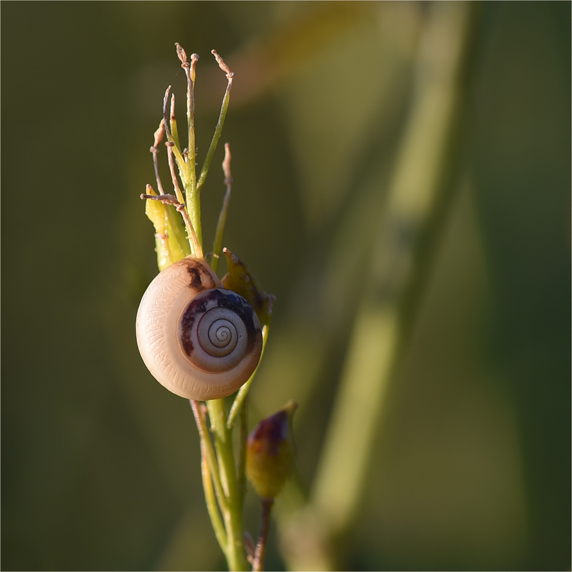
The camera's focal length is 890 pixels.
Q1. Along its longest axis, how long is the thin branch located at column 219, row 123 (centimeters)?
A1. ~1.1 cm.

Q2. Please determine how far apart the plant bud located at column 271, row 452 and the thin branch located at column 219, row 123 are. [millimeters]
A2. ~31 mm.

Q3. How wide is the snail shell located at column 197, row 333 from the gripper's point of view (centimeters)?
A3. ~1.2 cm.

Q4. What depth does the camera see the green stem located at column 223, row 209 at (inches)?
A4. ~3.2 in.

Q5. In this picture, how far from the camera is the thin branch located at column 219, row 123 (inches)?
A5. ~3.0 in.

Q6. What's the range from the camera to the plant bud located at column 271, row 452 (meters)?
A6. ~0.083 m.

